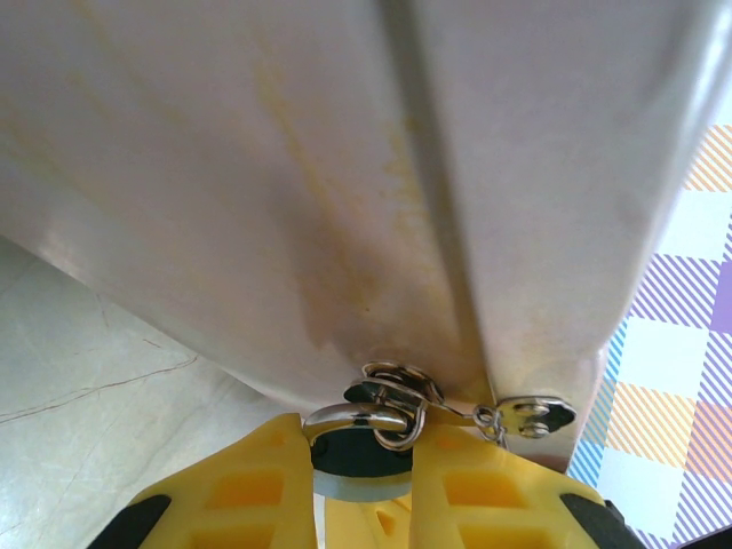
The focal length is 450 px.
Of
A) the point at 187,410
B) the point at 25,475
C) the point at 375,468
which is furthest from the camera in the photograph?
the point at 187,410

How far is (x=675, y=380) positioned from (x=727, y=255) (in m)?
0.17

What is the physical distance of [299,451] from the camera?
0.07 metres

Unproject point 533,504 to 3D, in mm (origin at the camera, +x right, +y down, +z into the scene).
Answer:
(24, 31, 60)

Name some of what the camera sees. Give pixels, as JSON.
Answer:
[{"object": "tin", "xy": [286, 172]}]

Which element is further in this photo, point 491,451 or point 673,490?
point 673,490

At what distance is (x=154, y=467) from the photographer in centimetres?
13.6

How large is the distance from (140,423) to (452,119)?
126 mm

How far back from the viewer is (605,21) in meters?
0.04

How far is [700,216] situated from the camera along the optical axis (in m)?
0.57

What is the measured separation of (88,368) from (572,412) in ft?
0.36

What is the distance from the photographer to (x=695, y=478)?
54.4cm

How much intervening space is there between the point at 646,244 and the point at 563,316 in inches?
0.60

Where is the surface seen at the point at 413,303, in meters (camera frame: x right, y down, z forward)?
(0.008, 0.004, 0.067)

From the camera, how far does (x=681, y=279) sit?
57.4 cm

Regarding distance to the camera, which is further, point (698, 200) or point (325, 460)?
point (698, 200)

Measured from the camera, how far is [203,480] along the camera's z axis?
6.6 cm

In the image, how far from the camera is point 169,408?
13.8 cm
